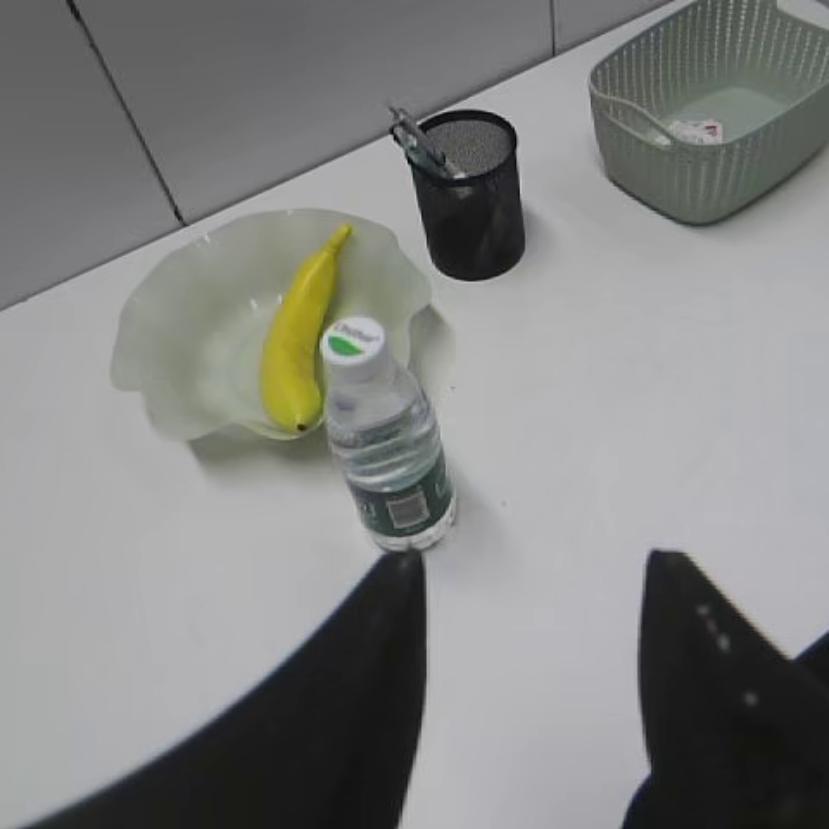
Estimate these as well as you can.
The bottle lies at roughly 423 millimeters from the camera.
The true width of the bottle is 54 millimeters.
